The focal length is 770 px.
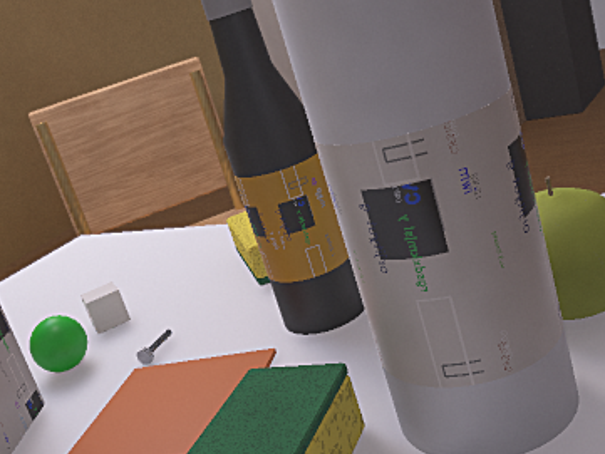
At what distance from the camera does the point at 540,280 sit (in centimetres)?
33.7

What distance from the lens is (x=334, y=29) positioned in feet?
0.96

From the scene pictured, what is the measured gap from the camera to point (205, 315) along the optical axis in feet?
1.99

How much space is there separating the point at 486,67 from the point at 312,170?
199 millimetres

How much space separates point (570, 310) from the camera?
0.42 meters

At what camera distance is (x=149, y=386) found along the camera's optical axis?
509 millimetres

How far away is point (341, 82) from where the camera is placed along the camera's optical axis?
11.93 inches

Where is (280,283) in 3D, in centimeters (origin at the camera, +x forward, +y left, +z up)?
(51.5, 1.5, -3.8)

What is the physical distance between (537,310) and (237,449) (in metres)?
0.14

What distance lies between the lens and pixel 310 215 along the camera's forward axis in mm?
494

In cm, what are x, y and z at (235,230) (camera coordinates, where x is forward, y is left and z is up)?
(67.9, 5.9, -0.3)

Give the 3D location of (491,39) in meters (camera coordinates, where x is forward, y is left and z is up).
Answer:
(0.308, -0.075, 0.075)

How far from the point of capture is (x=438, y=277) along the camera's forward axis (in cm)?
32.1

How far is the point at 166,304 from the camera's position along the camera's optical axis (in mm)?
654

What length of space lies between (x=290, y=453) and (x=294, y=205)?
0.636ft
